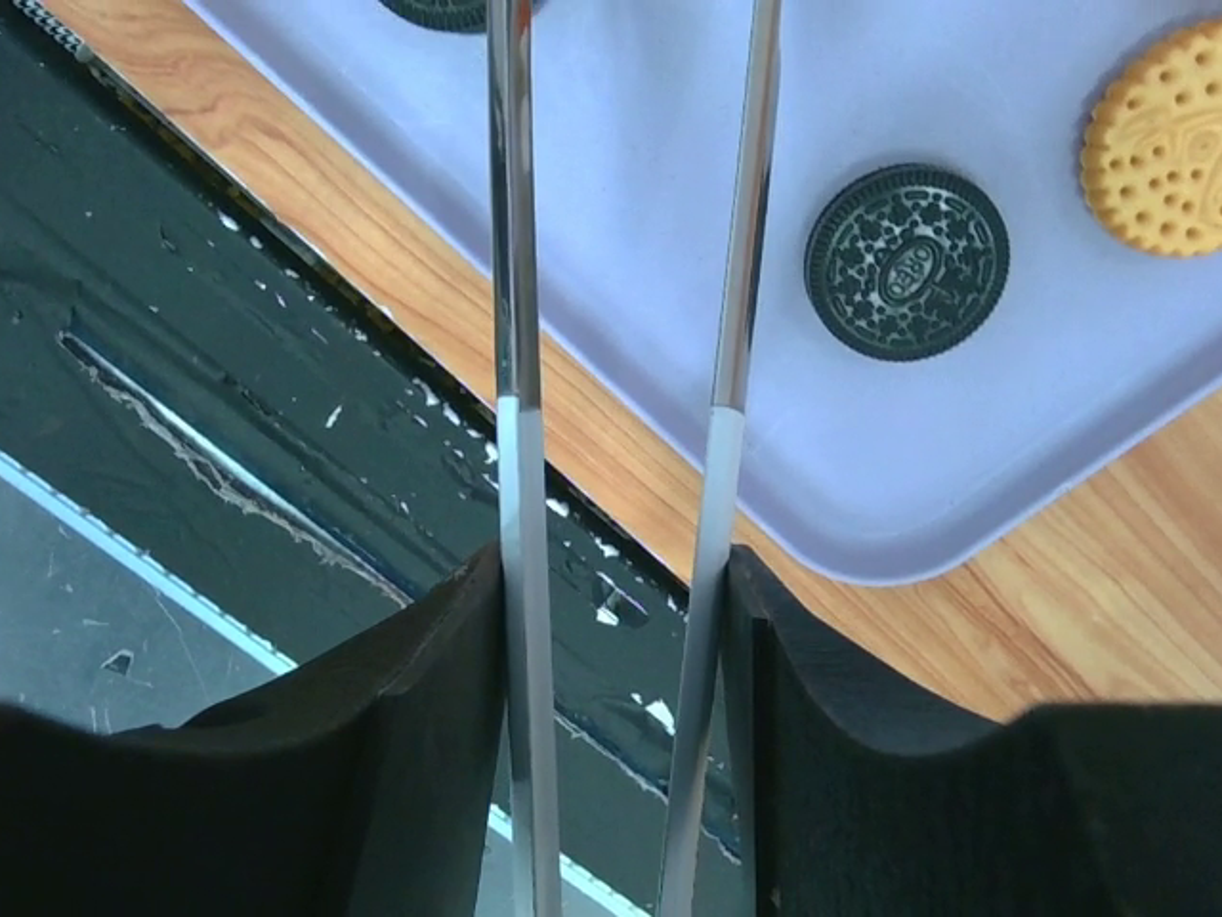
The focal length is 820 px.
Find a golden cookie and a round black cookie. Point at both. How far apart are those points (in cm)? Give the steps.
Golden cookie: pixel (1213, 115), depth ≈ 17.1 cm
Round black cookie: pixel (909, 237), depth ≈ 18.9 cm
Offset in the image plane ≈ 6.3 cm
Depth offset = 18.9 - 17.1 = 1.8 cm
Distance = √(offset in the image plane² + depth offset²) = √(6.3² + 1.8²) = 6.6 cm
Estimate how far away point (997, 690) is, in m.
0.262
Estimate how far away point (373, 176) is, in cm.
21.1
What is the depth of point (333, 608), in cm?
27.3
